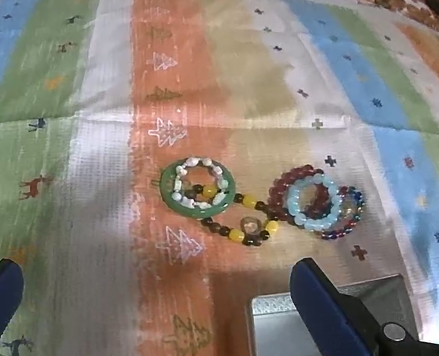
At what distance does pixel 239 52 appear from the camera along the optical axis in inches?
18.80

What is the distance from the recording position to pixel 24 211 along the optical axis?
10.70 inches

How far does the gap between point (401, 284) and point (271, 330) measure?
11.7 cm

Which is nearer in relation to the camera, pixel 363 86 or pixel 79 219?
pixel 79 219

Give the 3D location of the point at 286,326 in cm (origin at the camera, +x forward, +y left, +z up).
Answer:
(25.3, -6.0, -12.3)

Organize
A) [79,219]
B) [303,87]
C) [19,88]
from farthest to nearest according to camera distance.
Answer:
[303,87]
[19,88]
[79,219]

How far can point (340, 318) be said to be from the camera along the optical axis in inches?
3.26

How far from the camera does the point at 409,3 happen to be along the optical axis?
0.80m

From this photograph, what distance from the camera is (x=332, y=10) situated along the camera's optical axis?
0.66 meters

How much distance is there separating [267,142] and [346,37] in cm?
37.7

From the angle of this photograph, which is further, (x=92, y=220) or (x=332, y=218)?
(x=332, y=218)

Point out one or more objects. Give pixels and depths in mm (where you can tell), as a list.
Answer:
- dark red bead bracelet [291,179]
- green bangle [172,195]
- white bead bracelet [196,162]
- striped cloth [43,85]: 367 mm
- light blue bead bracelet [301,211]
- yellow-and-brown bead bracelet [250,230]

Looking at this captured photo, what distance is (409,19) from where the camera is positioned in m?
0.77

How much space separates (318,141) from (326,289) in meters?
0.33

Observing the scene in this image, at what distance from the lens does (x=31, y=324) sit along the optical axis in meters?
0.21

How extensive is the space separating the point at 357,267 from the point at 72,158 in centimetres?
31.8

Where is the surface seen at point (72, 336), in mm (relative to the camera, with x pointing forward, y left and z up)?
(217, 109, -127)

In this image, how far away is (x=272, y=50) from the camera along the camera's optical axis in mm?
498
